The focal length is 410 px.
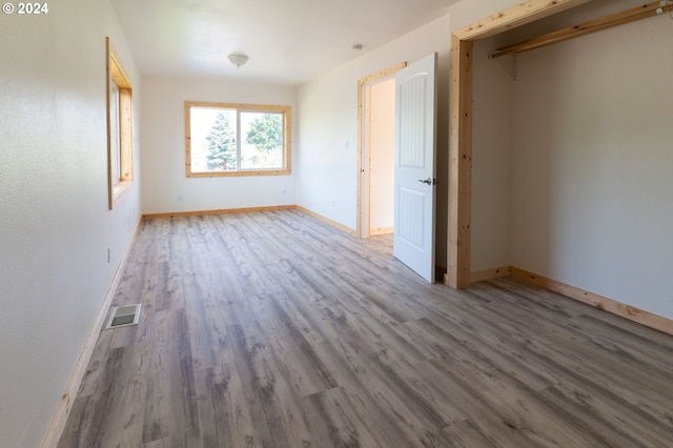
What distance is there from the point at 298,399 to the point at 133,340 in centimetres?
133

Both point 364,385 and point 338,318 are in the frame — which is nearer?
point 364,385

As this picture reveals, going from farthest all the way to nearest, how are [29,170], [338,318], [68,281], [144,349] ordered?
[338,318], [144,349], [68,281], [29,170]

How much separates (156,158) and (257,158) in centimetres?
194

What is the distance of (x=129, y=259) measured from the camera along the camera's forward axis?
15.4 feet

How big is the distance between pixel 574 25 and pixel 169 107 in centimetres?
664

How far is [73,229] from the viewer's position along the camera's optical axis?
2.19 m

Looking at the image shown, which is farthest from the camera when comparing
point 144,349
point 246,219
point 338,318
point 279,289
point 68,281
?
point 246,219

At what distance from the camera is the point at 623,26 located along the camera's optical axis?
9.96 ft

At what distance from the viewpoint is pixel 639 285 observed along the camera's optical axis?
3.02 metres

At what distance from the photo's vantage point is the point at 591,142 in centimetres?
333

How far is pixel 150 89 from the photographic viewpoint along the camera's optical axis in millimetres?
7414

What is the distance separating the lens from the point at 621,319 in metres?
3.07

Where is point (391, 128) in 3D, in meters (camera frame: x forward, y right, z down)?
(6.28, 0.85, -1.47)

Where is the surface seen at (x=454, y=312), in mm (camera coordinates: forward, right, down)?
(3191, 930, 699)

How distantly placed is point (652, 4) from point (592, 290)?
212 centimetres

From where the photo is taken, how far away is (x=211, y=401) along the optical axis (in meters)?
2.04

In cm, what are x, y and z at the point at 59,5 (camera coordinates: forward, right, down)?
(203, -138, -109)

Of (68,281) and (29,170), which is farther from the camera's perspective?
(68,281)

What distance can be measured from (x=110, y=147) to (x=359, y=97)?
3455 millimetres

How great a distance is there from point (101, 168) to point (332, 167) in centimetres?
420

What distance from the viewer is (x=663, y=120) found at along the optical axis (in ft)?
9.31

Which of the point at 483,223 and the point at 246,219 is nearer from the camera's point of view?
the point at 483,223
